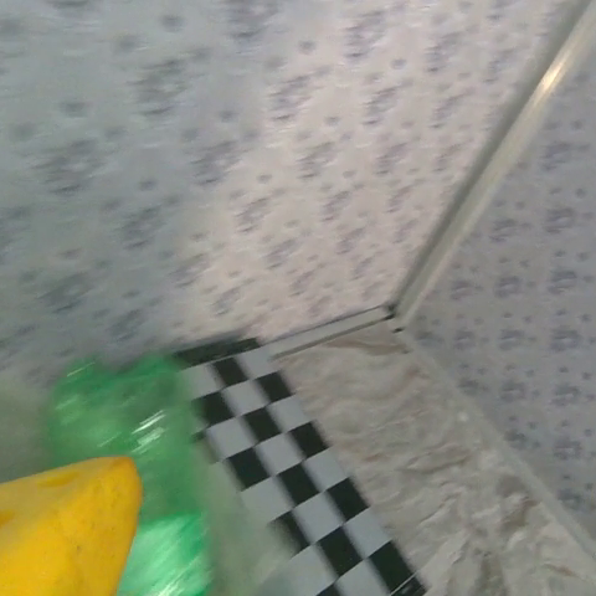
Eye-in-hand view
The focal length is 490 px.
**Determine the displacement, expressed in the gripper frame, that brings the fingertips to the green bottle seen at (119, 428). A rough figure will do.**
10 cm left, then 6 cm down, then 8 cm forward

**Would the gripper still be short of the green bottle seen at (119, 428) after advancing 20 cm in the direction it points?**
No

